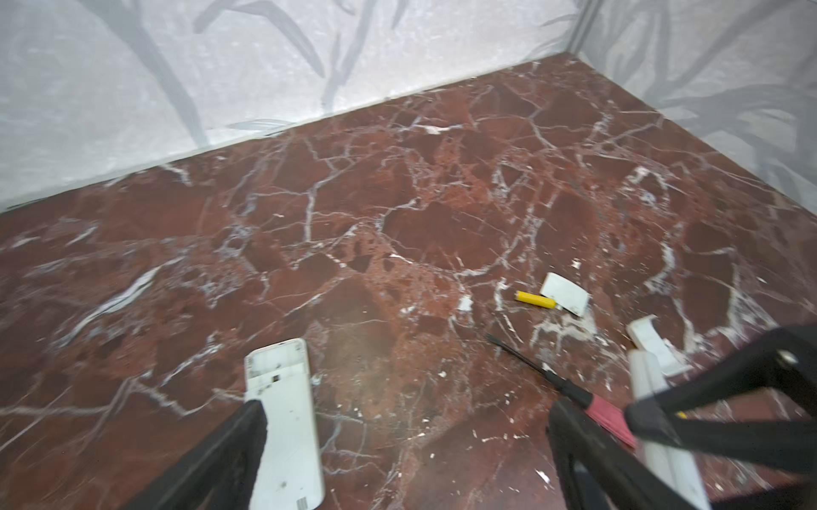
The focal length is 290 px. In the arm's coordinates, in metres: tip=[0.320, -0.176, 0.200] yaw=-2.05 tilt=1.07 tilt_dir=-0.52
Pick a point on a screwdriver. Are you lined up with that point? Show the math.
Screwdriver: pixel (564, 387)
Going straight down, the gripper lands at: (390, 449)
Error right in the picture ≈ 0.166 m
Error up in the picture ≈ 0.046 m
Picture right, in the arm's axes = (cos(yaw), sin(yaw)) = (cos(-2.05), sin(-2.05)) = (-0.461, -0.887)
Picture up, in the arm's axes = (-sin(yaw), cos(yaw)) = (0.887, -0.461)
Move = error right × picture right + error up × picture up = 0.166 × (-0.461, -0.887) + 0.046 × (0.887, -0.461) = (-0.036, -0.168) m
Goal = tip + move = (0.320, -0.176) + (-0.036, -0.168) = (0.284, -0.344) m
Length of the move = √((-0.036)² + (-0.168)²) = 0.172 m
Lined up (within 0.02 m)? 0.172 ≥ 0.02, so no
